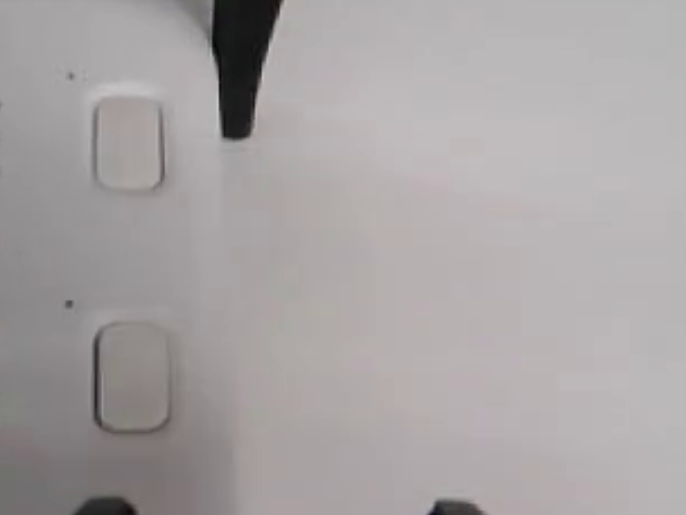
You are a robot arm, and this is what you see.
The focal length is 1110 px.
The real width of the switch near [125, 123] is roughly 1.2 centimeters.
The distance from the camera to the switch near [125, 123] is 19.2 centimeters.
